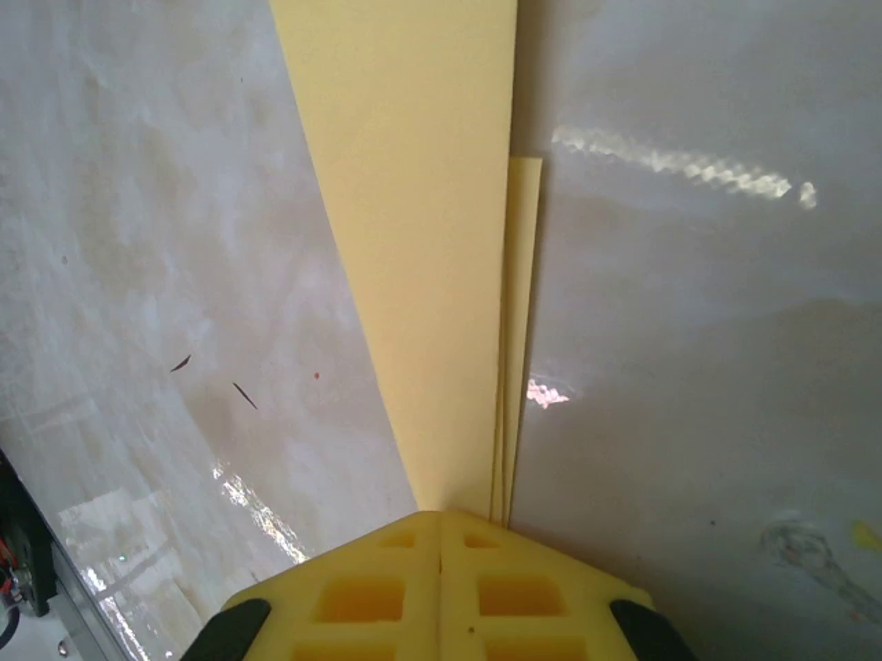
From the hand camera's perspective, the yellow paper at column 403, row 81 is offset from the gripper centerline by 0.072 m up.
To be level with the yellow paper at column 403, row 81, the gripper must still advance 0.012 m.
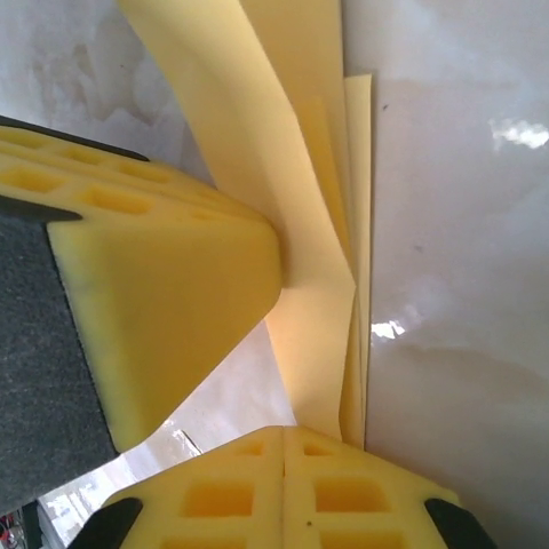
From the hand camera's perspective, the yellow paper at column 208, row 52 is offset from the gripper centerline by 0.074 m up.
To be level with the yellow paper at column 208, row 52, the gripper must still advance 0.014 m.
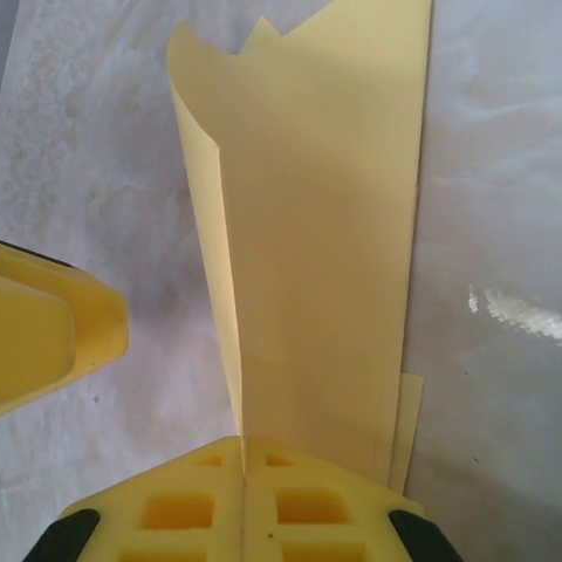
From the hand camera's perspective, the creased yellow sheet at column 303, row 125 is offset from the gripper centerline by 0.058 m up.
To be level with the creased yellow sheet at column 303, row 125, the gripper must still advance 0.060 m.
